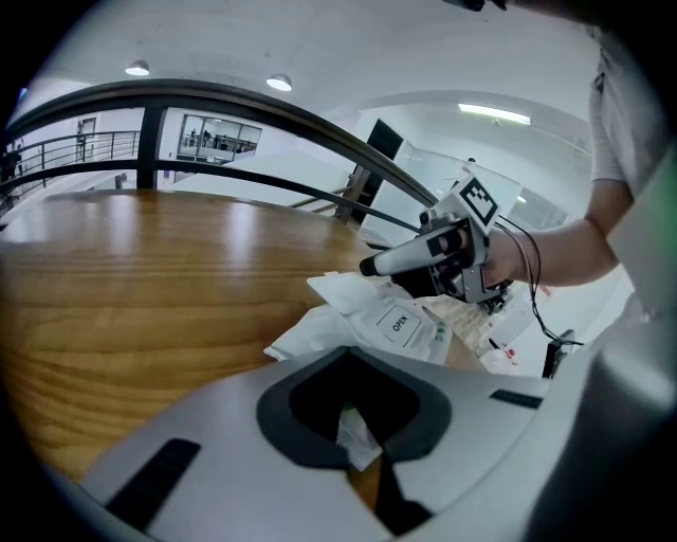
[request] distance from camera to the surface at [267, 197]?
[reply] 170 centimeters or so.
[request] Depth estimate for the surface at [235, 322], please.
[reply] That's 12 centimeters.
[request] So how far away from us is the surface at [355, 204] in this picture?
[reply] Looks like 67 centimeters.
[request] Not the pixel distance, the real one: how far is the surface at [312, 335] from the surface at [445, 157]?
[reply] About 425 centimeters.
